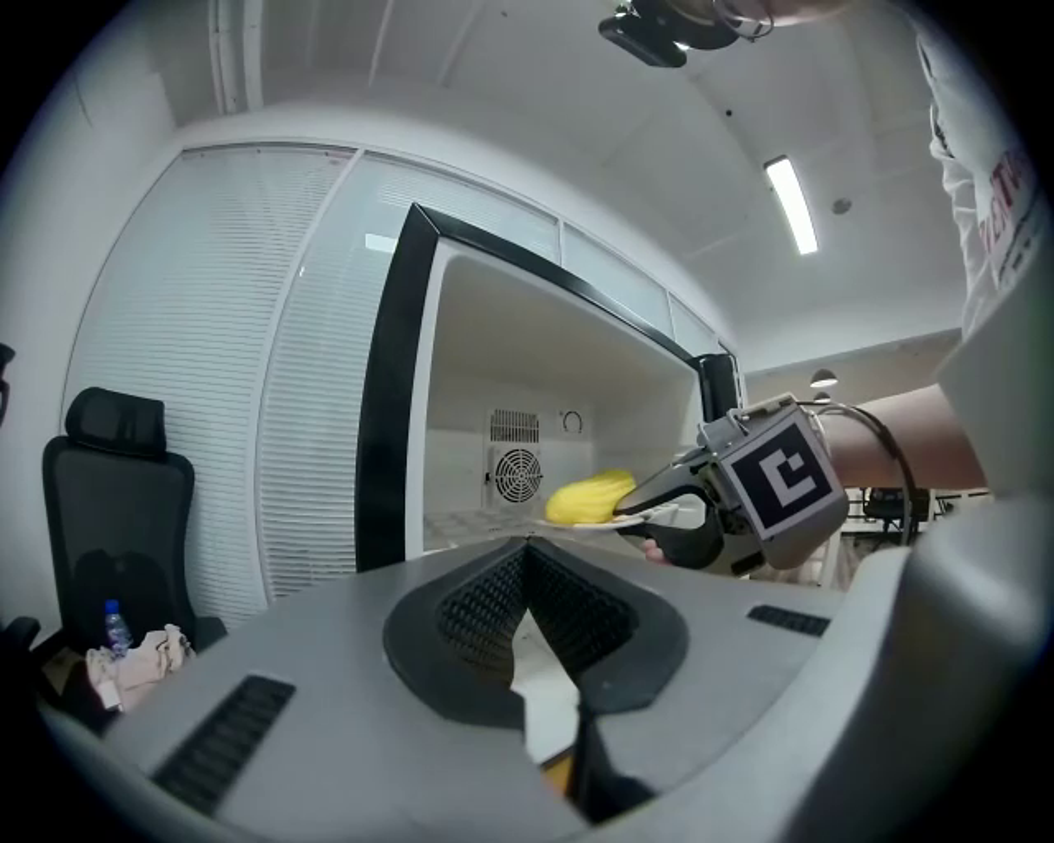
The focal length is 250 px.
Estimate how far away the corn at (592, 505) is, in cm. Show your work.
True size: about 4.0 cm
Edges: (584, 480), (598, 522)
Size in the image = sqrt((598 - 584)^2 + (522 - 480)^2) = 44 px
Depth = focal length * true size / size in the image = 250 * 4.0 / 44 = 22.7 cm
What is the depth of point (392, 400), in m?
0.099
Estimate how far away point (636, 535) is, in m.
0.192
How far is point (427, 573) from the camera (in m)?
0.072
